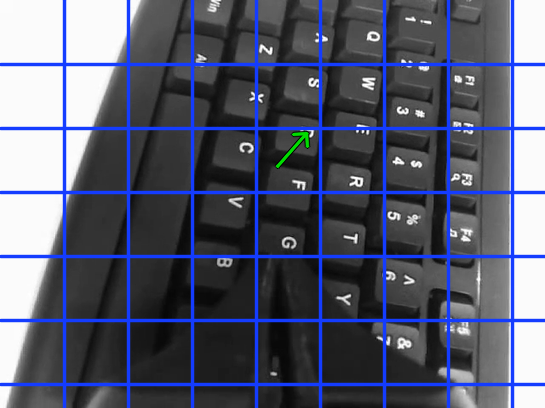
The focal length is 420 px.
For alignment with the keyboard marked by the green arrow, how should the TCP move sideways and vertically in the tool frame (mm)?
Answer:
The offset is 10 mm to the right and 41 mm up.
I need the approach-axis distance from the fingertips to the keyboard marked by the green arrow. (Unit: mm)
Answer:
About 37 mm along the axis.
